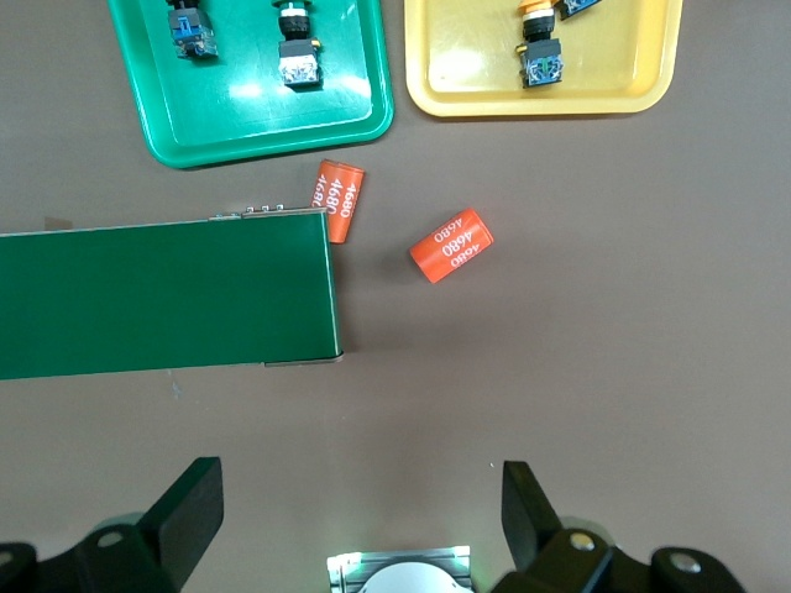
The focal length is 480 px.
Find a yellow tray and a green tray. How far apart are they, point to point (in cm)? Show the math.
Yellow tray: pixel (619, 43), depth ≈ 48.5 cm
Green tray: pixel (226, 108), depth ≈ 49.6 cm
Offset across the image ≈ 41.1 cm
Depth offset = 49.6 − 48.5 = 1.1 cm
Straight-line distance = √(offset across the image² + depth offset²) = √(41.1² + 1.1²) = 41.1 cm
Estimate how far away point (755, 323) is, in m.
0.576
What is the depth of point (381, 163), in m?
0.516
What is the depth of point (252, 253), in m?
0.469
